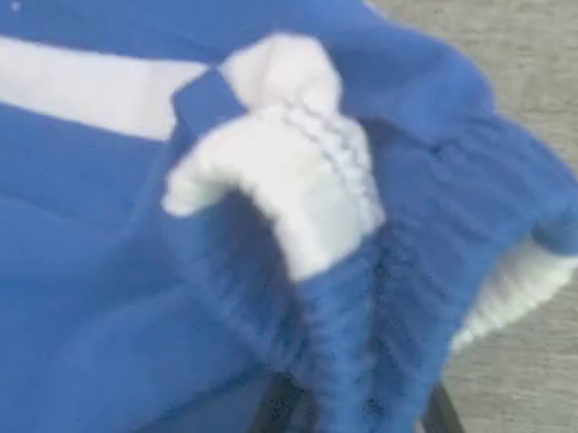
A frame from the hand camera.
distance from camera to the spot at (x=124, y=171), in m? ~0.122m
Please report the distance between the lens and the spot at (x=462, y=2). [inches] ~5.1in
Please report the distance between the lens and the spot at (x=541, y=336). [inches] ~4.6in
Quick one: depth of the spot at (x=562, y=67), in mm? ~125mm
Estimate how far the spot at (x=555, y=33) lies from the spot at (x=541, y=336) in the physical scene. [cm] ~5.2cm
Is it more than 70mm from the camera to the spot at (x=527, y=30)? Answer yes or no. yes
